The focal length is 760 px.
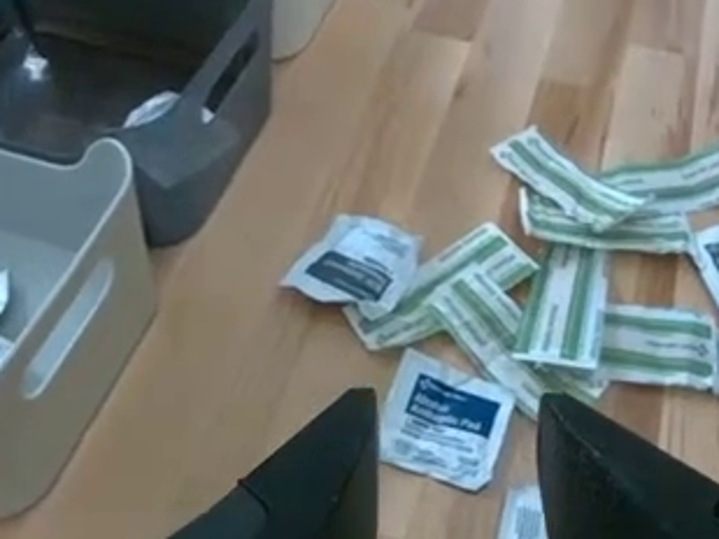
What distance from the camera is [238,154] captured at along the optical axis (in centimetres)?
38.7

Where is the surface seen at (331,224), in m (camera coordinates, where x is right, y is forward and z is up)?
(-0.013, 0.369, 0.022)

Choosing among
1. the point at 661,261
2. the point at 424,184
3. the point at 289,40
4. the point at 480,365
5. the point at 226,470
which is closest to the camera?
the point at 226,470

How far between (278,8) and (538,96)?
150mm

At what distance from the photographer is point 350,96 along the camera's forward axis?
424 millimetres

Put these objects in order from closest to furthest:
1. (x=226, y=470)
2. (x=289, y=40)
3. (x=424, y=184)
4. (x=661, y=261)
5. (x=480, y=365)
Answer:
(x=226, y=470)
(x=480, y=365)
(x=661, y=261)
(x=424, y=184)
(x=289, y=40)

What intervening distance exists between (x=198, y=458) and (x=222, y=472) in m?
0.012

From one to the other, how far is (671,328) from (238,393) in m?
0.191

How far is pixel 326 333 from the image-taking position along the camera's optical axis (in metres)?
0.331

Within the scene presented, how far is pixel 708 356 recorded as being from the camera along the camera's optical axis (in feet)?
1.043

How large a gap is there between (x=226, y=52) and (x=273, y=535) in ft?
0.966

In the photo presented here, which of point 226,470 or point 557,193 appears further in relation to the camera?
point 557,193

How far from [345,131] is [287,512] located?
35.2 cm

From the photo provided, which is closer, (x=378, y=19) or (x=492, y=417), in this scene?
(x=492, y=417)

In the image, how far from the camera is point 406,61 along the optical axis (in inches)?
17.39

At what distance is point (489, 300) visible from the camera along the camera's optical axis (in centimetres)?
33.5

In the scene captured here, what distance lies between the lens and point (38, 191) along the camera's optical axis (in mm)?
330

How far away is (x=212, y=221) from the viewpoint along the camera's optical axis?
0.371 meters

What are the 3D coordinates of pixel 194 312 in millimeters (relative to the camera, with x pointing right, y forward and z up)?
(-73, 340, -19)

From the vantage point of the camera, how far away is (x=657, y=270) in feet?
1.142

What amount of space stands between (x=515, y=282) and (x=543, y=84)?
0.476ft

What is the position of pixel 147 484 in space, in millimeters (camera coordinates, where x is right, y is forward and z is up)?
(-81, 292, -83)

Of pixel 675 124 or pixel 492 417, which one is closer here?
pixel 492 417
